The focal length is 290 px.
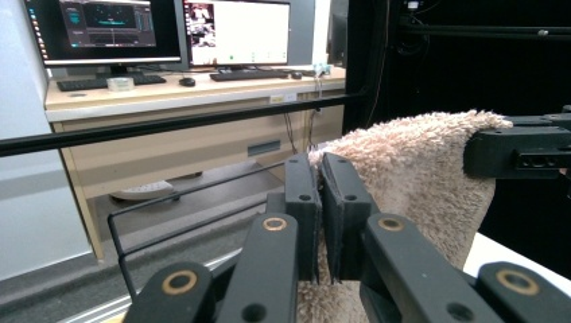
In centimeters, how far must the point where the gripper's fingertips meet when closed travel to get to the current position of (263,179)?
199.1

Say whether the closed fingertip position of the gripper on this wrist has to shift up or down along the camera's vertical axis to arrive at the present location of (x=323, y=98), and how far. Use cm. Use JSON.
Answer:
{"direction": "up", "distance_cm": 29.6}

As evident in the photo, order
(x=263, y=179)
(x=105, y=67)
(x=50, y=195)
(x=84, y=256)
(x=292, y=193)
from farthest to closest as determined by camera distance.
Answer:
1. (x=263, y=179)
2. (x=105, y=67)
3. (x=84, y=256)
4. (x=50, y=195)
5. (x=292, y=193)

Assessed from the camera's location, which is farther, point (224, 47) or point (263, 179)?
point (263, 179)

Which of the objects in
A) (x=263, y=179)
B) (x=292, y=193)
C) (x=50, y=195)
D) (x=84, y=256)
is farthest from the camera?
(x=263, y=179)

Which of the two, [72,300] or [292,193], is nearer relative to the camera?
[292,193]

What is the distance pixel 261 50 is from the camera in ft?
5.89

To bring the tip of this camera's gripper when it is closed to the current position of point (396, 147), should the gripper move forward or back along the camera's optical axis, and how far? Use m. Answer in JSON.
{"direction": "forward", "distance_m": 0.024}

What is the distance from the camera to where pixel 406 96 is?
1546mm

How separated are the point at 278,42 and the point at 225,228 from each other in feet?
3.83

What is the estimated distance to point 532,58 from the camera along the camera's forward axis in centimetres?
108.8

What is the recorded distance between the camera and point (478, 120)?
14.5 cm

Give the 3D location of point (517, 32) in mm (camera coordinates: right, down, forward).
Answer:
(823, -458, 1030)

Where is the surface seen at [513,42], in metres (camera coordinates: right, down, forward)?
(0.881, -0.463, 1.121)

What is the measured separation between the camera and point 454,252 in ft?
0.57

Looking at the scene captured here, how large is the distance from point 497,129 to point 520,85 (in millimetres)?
1317

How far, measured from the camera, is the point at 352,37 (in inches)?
54.07

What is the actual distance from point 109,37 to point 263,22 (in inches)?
32.15

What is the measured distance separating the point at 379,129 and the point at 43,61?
1661mm

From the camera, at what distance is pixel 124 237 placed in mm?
1496

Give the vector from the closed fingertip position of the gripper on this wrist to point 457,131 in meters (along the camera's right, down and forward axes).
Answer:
(0.076, -0.023, 0.032)

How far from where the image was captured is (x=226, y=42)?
5.484 feet

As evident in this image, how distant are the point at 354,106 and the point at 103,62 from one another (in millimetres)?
1280

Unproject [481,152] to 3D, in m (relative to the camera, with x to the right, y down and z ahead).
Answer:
(0.098, -0.005, 0.145)

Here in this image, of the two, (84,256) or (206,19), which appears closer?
(84,256)

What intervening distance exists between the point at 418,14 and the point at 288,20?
2.503ft

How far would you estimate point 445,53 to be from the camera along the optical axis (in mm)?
1346
